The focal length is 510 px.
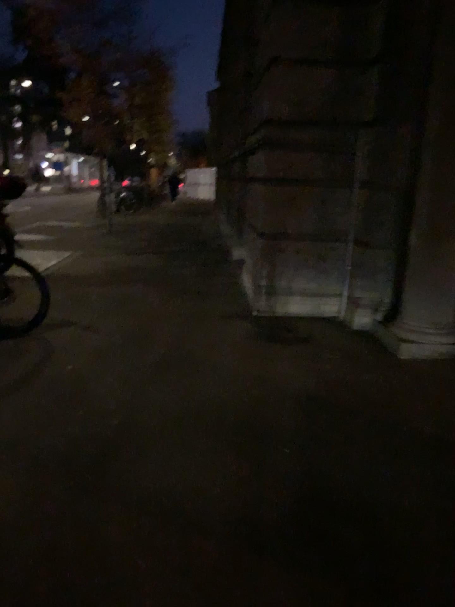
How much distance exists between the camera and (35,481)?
2.18m

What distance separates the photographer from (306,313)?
16.2 feet

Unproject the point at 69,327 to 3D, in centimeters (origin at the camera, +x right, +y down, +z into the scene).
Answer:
(-131, 25, 423)

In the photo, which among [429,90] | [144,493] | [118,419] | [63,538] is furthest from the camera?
[429,90]

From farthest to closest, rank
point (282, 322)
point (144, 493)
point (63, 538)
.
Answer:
point (282, 322) > point (144, 493) > point (63, 538)

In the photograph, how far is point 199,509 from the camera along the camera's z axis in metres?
2.05

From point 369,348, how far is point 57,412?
2450mm

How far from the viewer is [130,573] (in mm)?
1715

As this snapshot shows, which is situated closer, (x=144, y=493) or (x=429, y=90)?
(x=144, y=493)

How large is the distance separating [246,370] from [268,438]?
95 centimetres

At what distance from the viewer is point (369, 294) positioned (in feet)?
15.1

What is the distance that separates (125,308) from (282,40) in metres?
2.81

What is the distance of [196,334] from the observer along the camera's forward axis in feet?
13.9

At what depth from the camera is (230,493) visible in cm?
217

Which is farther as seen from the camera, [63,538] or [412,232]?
[412,232]

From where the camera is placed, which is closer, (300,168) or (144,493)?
(144,493)

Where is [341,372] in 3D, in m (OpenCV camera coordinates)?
(0.80, 0.53, 3.56)

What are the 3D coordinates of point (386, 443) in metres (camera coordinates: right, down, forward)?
(0.82, 0.76, 2.62)

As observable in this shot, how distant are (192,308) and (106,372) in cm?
173

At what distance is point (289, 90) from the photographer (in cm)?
459

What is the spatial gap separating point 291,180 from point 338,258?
87 centimetres

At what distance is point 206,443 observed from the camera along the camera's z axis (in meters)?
2.56

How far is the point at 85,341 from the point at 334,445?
7.04 ft
